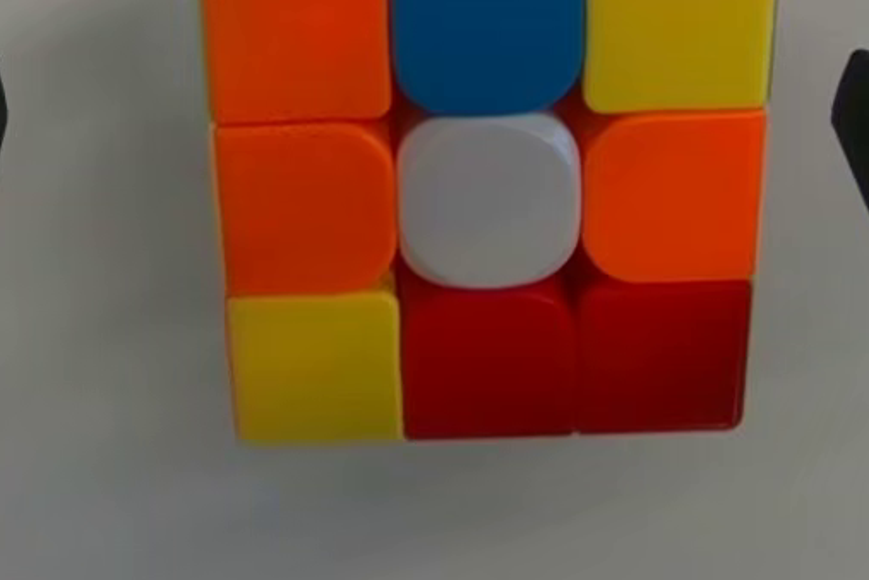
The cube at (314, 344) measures 1.8 cm across.
